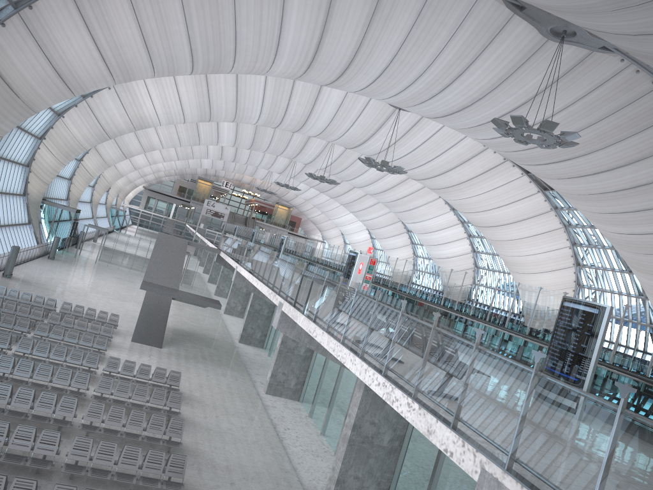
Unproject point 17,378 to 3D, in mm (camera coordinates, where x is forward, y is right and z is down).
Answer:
(17457, -9538, 4104)

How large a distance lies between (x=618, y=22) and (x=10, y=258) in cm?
3193

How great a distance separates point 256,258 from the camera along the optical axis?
20.0 meters

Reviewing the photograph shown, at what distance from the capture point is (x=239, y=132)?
63218mm

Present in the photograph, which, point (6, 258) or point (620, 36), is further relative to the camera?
point (6, 258)

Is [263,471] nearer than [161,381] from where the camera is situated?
Yes

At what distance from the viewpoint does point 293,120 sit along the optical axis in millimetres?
48075

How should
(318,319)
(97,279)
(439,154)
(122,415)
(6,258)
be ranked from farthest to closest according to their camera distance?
1. (439,154)
2. (97,279)
3. (6,258)
4. (122,415)
5. (318,319)

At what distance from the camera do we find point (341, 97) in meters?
44.3

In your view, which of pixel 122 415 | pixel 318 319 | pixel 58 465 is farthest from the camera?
pixel 122 415

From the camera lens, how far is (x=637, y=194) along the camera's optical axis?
3489 centimetres

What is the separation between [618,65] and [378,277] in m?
15.8

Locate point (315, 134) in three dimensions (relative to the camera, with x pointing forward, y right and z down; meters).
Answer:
(51.55, -1.02, -10.03)

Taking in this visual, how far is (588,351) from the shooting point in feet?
29.7

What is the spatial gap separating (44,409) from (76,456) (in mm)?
2665

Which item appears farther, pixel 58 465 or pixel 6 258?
pixel 6 258

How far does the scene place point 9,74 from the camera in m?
25.3

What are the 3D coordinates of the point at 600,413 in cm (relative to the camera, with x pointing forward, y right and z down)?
(407, 197, 121)

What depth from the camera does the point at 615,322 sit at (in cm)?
1218

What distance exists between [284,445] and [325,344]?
10.0 m

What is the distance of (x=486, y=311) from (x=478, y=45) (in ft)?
53.3

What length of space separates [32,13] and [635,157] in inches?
1243

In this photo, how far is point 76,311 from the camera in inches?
1046
